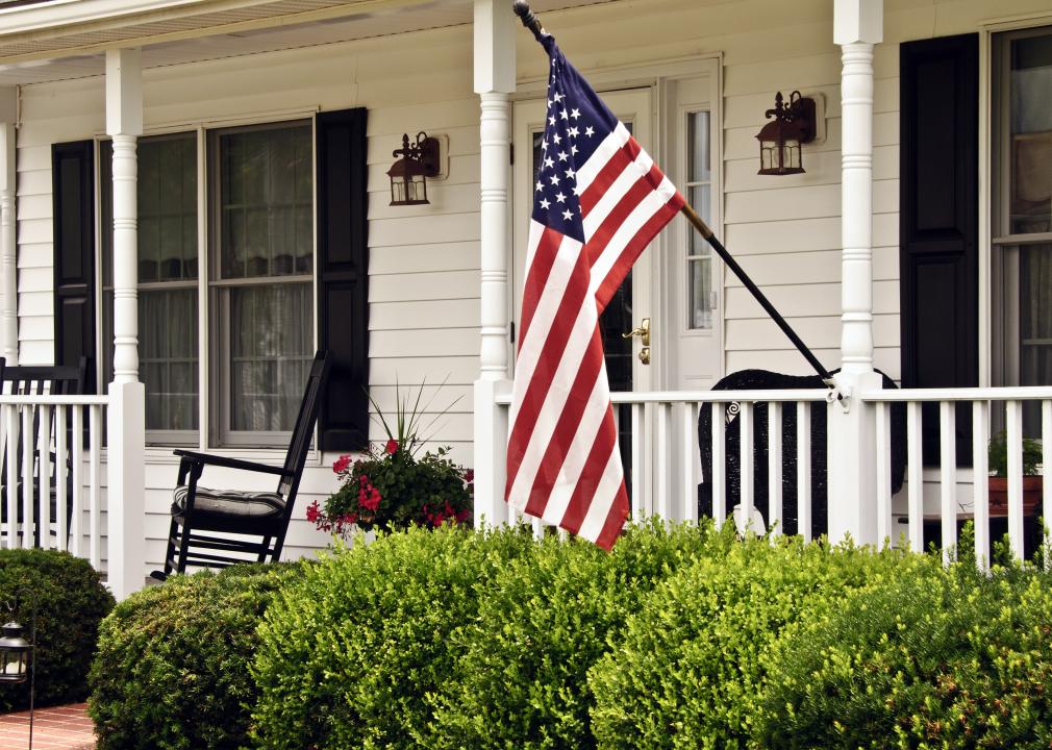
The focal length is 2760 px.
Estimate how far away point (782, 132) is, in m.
12.98
